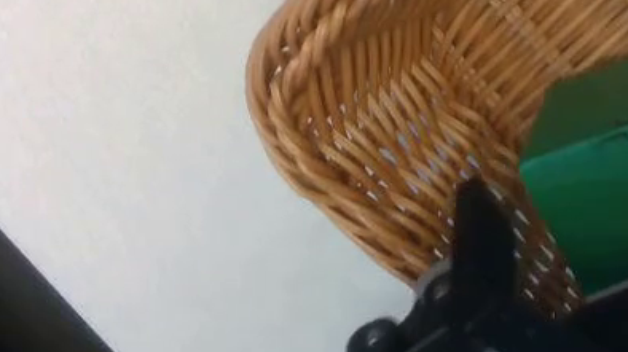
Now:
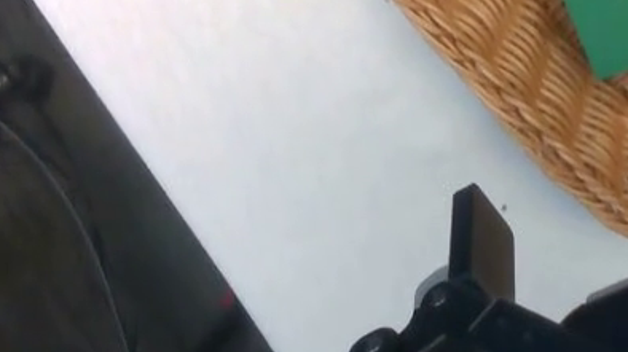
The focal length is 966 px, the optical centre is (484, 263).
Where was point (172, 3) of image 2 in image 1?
[56, 119]
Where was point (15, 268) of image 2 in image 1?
hidden
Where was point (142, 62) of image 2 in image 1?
[32, 182]
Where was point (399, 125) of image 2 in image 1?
[354, 268]
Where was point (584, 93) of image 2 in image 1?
hidden
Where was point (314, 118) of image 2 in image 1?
[249, 254]
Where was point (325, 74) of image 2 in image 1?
[256, 206]
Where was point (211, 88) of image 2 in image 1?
[118, 215]
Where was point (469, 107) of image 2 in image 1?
hidden
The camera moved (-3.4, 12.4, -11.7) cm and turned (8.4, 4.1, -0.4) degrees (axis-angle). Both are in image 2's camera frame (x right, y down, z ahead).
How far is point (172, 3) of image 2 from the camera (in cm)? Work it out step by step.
Same point in image 1: (56, 119)
Lens distortion: small
With the camera's turn undone = (56, 119) rotated by (-8.4, -4.1, 0.4) degrees = (-24, 256)
Parallax in y = 256 − 3 = 253 px
Pixels from centre = 256 − 263 = -7 px
Depth = (focal length × move down − pixels from centre × move ahead) / parallax = (966 × 12.4 − (-7) × (-11.7)) / 253 = (11978.4 − 81.9) / 253 = 11896.5 / 253 = 47.0 cm
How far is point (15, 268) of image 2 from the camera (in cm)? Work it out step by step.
Same point in image 1: hidden, so can't triangulate
Estimated depth ≈ 156.7 cm
